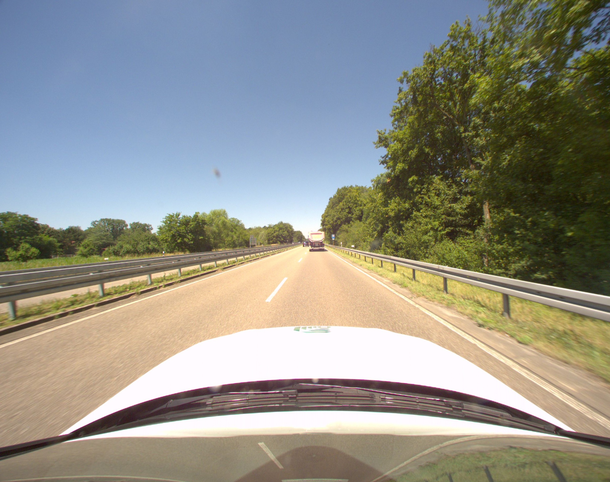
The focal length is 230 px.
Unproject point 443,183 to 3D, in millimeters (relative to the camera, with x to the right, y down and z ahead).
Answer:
(7823, -3197, 13274)

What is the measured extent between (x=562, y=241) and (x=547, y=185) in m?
1.53

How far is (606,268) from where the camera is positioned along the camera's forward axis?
201 inches

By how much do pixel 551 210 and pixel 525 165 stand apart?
158cm

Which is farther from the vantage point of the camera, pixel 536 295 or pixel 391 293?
pixel 391 293

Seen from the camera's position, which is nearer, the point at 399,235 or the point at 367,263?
the point at 367,263

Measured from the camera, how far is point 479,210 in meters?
12.9

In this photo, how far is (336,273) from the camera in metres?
10.9

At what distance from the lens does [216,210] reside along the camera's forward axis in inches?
2433

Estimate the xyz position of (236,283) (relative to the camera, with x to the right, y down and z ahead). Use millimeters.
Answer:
(-2793, 1645, 8763)

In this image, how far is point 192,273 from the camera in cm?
1176

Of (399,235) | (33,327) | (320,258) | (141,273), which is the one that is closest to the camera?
(33,327)

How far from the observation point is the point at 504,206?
804cm

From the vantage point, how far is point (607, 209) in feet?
16.4

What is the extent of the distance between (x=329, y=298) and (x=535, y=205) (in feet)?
22.8

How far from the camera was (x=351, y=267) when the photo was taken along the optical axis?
12.8 meters

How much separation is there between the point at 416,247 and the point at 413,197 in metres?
3.55

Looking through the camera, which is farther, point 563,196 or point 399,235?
point 399,235

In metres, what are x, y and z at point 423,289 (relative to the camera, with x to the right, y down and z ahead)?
(3.24, 1.40, 6.51)

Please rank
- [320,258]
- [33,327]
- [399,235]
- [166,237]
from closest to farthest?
[33,327] < [399,235] < [320,258] < [166,237]

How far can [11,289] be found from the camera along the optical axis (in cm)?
463

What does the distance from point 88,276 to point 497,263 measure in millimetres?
12986

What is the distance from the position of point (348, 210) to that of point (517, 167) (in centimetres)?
4136
